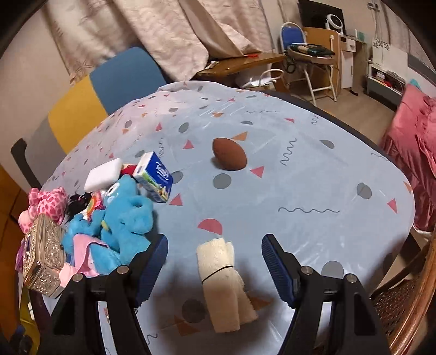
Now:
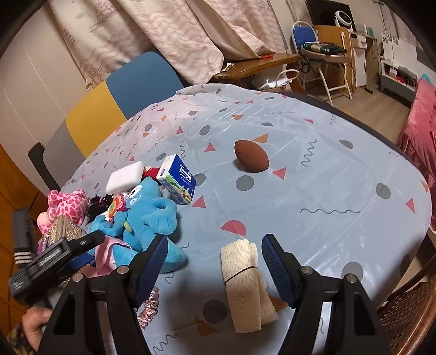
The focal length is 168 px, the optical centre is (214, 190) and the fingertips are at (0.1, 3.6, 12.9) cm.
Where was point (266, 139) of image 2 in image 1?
[245, 137]
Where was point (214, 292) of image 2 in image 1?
[191, 291]
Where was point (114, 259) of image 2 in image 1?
[92, 258]
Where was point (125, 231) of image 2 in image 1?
[103, 230]
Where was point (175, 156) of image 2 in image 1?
[152, 153]
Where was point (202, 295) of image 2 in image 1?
[180, 294]
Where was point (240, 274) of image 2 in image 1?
[216, 273]
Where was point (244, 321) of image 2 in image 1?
[223, 320]
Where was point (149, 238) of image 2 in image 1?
[126, 237]
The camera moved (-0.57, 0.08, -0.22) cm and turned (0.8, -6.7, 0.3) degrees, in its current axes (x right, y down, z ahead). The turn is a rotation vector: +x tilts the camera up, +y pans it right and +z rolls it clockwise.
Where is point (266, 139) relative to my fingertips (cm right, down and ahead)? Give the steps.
Same point in image 1: (245, 137)
Lens distortion: small
Without the rotation = (245, 137) rotated by (-0.8, 6.7, -0.3) degrees = (265, 138)
Shift in x = 265 - 266 = -1 px, too small to triangulate
Depth by eye: about 31.6 cm
Right of the camera: about 10.5 cm
Down from the camera: about -10.3 cm
From the fingertips = (right, down, depth) - fingertips = (10.5, -10.3, 31.6) - (0.1, 3.6, 12.9) = (10.4, -13.9, 18.7) cm
Between the fingers? no
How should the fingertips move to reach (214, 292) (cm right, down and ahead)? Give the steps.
Same point in image 1: (191, 291)
Lens distortion: too large to triangulate
Depth by eye: about 17.9 cm
Right of the camera: about 0.0 cm
Down from the camera: about 12.4 cm
From the fingertips = (right, down, depth) - fingertips = (0.0, 12.4, 17.9) - (0.1, 3.6, 12.9) = (-0.1, 8.8, 5.0) cm
Between the fingers? no
